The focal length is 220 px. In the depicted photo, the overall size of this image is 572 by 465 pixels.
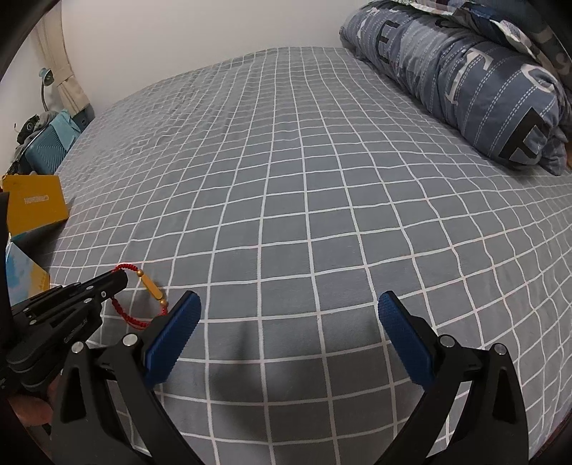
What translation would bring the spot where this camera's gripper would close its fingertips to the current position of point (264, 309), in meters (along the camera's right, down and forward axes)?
(-0.025, 0.030, 0.052)

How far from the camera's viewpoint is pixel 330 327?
167 millimetres

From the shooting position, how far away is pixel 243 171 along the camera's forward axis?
0.309 meters

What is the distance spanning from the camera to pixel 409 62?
361 mm

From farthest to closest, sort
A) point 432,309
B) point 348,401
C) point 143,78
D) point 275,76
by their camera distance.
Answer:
point 143,78, point 275,76, point 432,309, point 348,401

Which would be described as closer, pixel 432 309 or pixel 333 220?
pixel 432 309

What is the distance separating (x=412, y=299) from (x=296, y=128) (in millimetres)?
346

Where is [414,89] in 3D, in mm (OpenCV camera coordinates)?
(318, -373, 419)

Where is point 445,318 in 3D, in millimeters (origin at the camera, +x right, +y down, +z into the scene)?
(137, 77, 150)

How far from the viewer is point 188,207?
0.272 meters

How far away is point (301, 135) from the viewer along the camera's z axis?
14.28 inches

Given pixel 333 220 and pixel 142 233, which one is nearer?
pixel 333 220

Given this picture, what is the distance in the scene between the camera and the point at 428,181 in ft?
0.821

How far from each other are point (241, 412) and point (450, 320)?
19.4 centimetres

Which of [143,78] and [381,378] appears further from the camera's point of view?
[143,78]

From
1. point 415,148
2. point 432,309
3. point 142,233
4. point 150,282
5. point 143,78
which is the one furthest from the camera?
point 143,78

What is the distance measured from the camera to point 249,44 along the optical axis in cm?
70.3

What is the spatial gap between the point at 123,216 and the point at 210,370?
0.936 ft

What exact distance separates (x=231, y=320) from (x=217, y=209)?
14.1cm

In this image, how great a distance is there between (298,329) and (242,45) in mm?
1083

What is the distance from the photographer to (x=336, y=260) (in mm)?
203

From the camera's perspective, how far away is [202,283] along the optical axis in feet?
0.656

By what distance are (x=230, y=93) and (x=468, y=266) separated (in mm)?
721

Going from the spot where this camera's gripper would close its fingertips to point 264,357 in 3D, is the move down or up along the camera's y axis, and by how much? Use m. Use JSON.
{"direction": "down", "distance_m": 0.064}

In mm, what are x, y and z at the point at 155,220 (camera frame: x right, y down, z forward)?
(-191, -16, 265)

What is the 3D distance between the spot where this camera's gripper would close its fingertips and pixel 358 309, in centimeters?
7.5

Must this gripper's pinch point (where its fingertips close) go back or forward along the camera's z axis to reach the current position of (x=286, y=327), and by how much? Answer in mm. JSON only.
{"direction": "forward", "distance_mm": 41}
